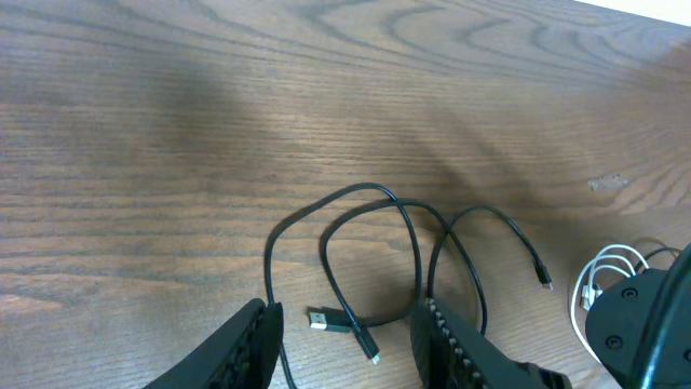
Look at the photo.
Looking at the spot at pixel (x=422, y=273) and the spot at pixel (x=646, y=65), what sits nearer the lens is the spot at pixel (x=422, y=273).
Weighing the spot at pixel (x=248, y=190) against the spot at pixel (x=383, y=133) for camera distance, the nearer is the spot at pixel (x=248, y=190).
The range from the camera to the spot at pixel (x=486, y=118) is 411 millimetres.
The z-distance from the camera to the spot at pixel (x=126, y=70) is 273 millimetres.
Going straight from the spot at pixel (x=126, y=70) to the spot at pixel (x=337, y=321) covers 258 millimetres.
The vector from the spot at pixel (x=383, y=133) to the spot at pixel (x=486, y=118) has a length of 144 millimetres.
